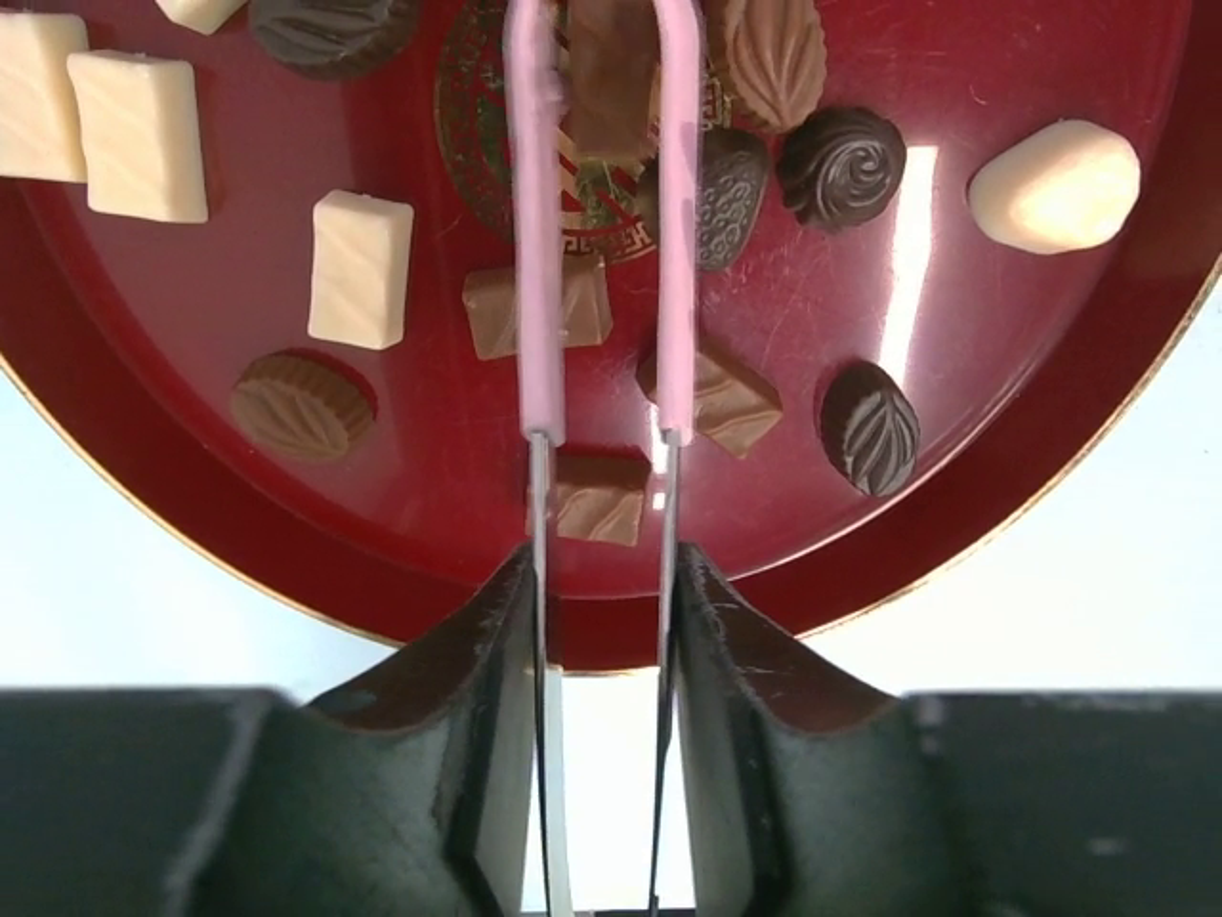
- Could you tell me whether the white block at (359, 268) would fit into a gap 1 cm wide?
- nope
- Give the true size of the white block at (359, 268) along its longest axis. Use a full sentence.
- The span of the white block at (359, 268) along its longest direction is 3.6 cm.
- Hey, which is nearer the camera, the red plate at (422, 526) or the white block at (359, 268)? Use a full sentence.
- Weighing the red plate at (422, 526) against the white block at (359, 268) for camera distance, the nearer is the white block.
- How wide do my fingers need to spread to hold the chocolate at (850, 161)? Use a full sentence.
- Measured across, the chocolate at (850, 161) comes to 2.9 cm.
